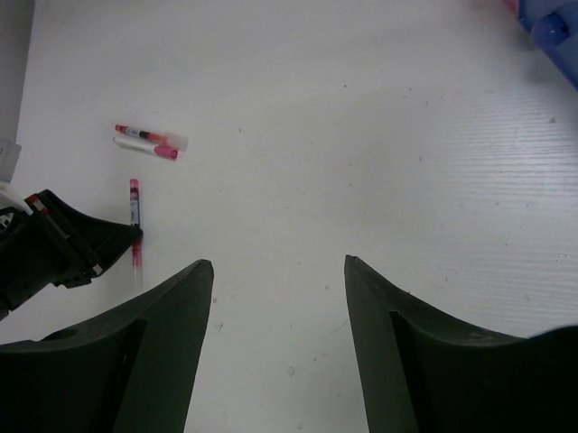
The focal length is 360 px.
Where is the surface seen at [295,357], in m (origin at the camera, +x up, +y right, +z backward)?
(-0.123, 0.004, -0.317)

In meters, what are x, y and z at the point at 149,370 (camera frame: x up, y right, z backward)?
(-0.036, -0.034, -0.084)

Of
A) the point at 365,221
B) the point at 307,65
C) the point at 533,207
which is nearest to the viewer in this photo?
the point at 533,207

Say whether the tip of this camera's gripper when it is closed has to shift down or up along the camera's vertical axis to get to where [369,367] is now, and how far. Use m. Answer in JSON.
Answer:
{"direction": "down", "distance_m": 0.025}

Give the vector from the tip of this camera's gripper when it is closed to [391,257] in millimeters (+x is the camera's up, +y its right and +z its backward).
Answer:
(-11, 85, -134)

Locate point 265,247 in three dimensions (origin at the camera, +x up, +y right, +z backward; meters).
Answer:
(-0.027, -0.025, -0.345)

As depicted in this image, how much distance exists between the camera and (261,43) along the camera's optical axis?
1.223ft

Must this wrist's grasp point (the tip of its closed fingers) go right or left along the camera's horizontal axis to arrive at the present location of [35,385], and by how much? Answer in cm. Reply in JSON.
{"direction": "left", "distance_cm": 3.1}

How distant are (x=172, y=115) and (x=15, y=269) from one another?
23.1 centimetres

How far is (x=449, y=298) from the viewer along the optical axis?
258 millimetres

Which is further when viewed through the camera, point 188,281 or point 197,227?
point 197,227

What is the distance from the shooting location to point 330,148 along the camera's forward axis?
0.319 m

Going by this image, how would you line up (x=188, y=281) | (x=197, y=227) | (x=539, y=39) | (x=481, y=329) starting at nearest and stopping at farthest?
(x=481, y=329) → (x=188, y=281) → (x=539, y=39) → (x=197, y=227)

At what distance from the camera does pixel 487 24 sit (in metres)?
0.263

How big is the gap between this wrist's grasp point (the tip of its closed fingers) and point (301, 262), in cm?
17.6

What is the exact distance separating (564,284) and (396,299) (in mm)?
197

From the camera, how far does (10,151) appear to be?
1.098 feet

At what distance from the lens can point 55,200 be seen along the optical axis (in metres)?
0.345

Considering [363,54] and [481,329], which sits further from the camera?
[363,54]

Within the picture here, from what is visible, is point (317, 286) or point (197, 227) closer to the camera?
point (317, 286)

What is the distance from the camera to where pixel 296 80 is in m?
0.345

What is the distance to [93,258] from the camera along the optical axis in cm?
35.1

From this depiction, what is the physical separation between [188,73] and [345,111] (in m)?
0.219

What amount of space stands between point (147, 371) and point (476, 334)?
0.073 meters

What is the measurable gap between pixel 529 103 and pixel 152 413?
284 mm

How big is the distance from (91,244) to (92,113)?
254 millimetres

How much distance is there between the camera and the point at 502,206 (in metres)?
0.247
